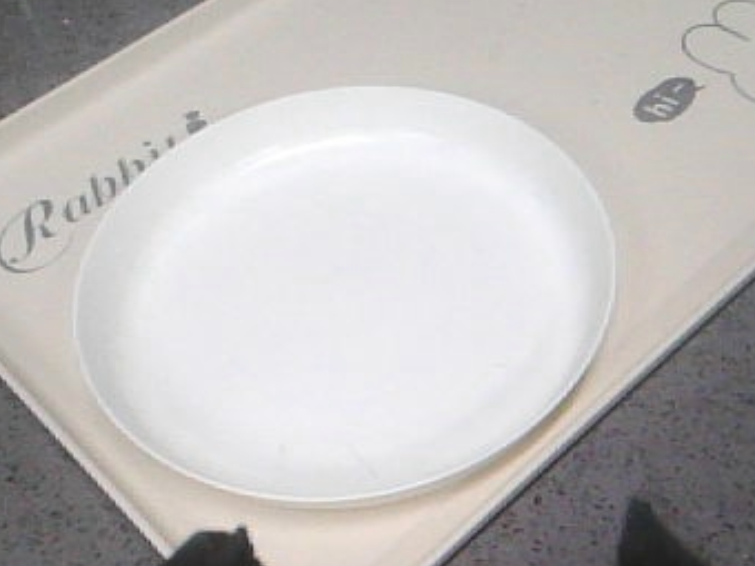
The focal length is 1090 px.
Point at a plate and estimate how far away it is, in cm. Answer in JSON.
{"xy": [349, 291], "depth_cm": 38.5}
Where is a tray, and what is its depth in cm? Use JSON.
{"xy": [718, 58], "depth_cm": 45.1}
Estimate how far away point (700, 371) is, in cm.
36.1
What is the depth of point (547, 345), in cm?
36.2
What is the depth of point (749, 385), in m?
0.356
